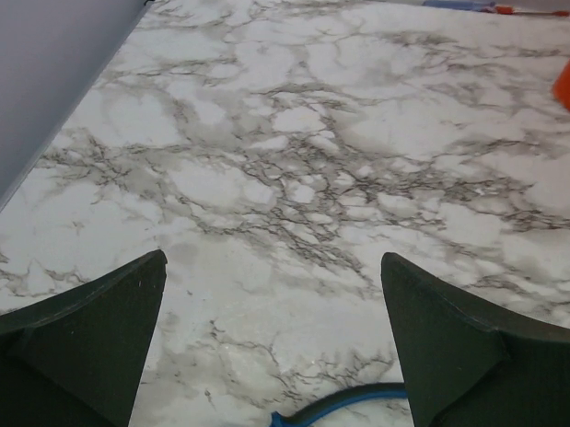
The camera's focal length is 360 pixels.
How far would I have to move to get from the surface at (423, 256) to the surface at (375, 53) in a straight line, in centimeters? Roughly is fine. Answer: I get 28 centimeters.
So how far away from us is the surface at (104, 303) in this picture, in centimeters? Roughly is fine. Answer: Close to 10 centimeters.
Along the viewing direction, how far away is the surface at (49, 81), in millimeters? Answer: 441 millimeters or so.
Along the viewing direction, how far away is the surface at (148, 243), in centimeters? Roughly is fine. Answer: 34 centimeters, roughly.
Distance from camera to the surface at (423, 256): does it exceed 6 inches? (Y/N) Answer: Y
